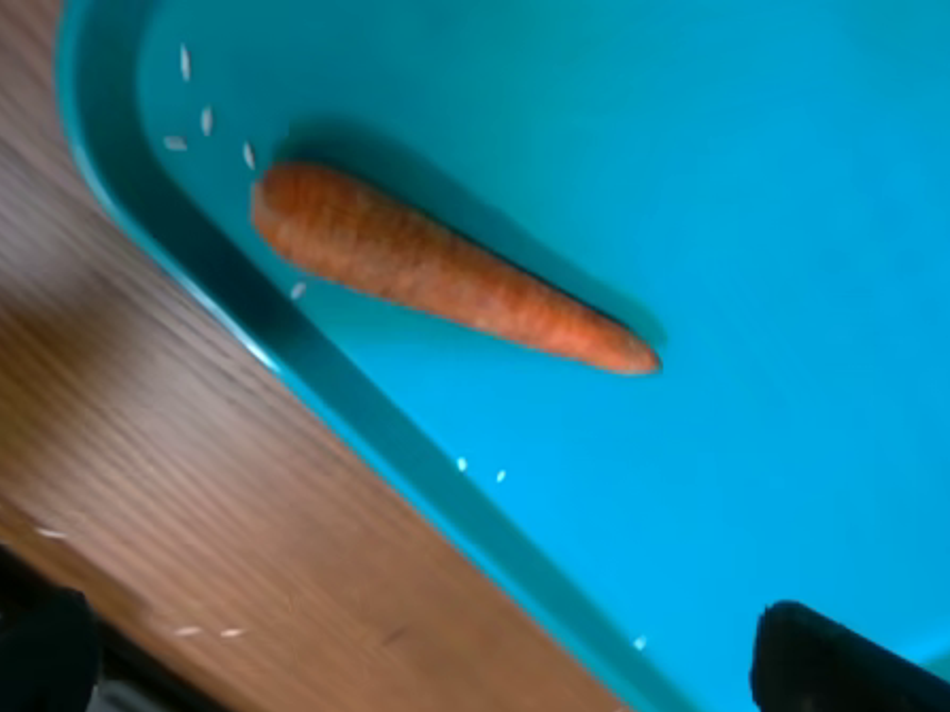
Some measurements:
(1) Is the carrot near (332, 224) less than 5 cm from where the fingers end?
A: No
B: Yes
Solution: A
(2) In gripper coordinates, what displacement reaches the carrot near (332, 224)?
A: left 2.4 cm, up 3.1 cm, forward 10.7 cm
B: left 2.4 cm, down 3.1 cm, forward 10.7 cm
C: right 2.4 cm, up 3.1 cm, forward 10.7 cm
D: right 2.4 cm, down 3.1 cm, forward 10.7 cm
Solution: A
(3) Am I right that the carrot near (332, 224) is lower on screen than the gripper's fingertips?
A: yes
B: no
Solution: B
